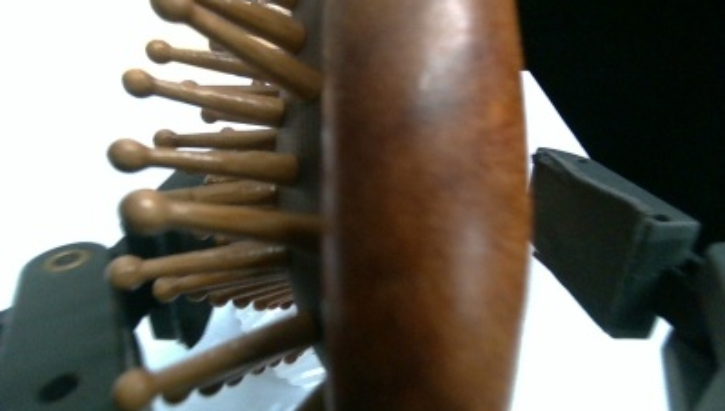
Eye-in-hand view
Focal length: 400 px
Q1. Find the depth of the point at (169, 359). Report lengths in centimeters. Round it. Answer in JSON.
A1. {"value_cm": 17}

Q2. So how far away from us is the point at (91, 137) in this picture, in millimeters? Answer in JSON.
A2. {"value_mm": 199}

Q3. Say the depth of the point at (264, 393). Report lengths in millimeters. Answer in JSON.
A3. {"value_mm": 182}

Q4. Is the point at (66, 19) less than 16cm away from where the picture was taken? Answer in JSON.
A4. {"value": false}

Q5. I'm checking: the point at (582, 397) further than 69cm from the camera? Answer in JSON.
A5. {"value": false}

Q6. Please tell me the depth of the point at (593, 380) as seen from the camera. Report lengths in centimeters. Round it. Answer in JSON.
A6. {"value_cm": 30}

